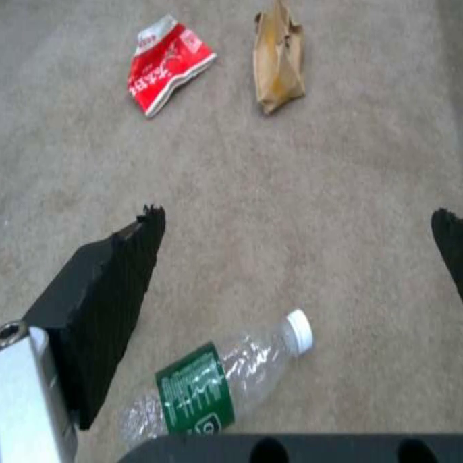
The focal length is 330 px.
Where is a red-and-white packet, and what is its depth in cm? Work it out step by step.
Pixel: (167, 63)
Edge pixels: (128, 90), (193, 32)
Apparent size = √((193 - 128)² + (90 - 32)²) = 87 px
Physical size ≈ 15.0 cm
Distance = focal length × physical size / apparent size = 330 × 15.0 / 87 = 56.9 cm
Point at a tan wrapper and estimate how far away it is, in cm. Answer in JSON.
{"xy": [277, 57], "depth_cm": 51.4}
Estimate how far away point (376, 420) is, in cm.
31.4
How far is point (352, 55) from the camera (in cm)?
61.3
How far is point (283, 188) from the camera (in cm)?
45.8
